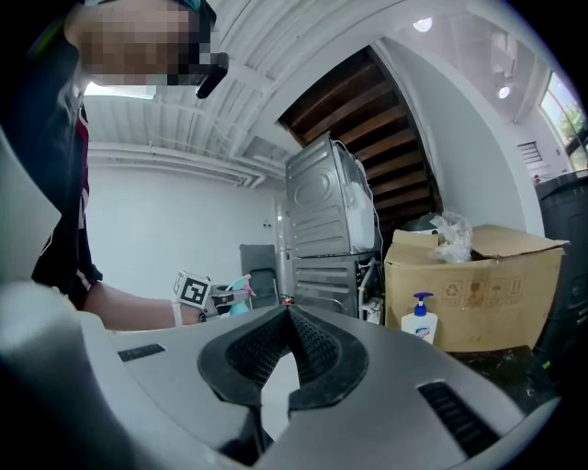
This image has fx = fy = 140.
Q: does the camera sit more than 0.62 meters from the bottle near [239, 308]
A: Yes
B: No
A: B: No
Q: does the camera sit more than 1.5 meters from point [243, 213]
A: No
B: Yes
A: B: Yes
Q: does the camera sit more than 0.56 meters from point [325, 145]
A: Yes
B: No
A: A: Yes
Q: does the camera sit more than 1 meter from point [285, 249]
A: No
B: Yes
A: B: Yes
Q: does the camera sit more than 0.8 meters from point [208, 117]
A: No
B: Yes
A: B: Yes
